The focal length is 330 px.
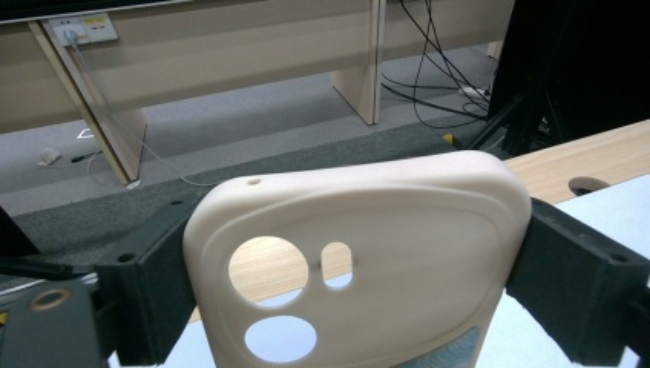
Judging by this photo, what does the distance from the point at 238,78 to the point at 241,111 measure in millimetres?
577

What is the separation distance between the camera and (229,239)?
74 millimetres

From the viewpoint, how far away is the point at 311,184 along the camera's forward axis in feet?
0.238

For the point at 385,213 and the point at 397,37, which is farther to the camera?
the point at 397,37

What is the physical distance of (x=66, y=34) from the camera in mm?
1114

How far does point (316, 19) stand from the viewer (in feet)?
4.488

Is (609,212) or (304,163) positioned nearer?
(609,212)

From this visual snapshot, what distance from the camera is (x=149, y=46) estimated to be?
4.106 ft

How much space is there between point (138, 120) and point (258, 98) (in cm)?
69.5

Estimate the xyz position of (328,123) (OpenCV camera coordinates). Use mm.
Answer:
(26, -334, 1814)

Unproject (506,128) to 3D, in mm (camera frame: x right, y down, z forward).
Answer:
(856, -266, 1551)

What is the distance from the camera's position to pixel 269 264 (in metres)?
0.327

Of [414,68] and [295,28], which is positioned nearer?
[295,28]

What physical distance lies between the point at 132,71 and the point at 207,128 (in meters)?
0.604

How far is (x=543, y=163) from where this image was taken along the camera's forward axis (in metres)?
0.426

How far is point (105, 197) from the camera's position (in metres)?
1.459

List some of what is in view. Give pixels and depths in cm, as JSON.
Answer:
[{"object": "case", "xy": [361, 223], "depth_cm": 7.5}]

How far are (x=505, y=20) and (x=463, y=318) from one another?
1.931 meters
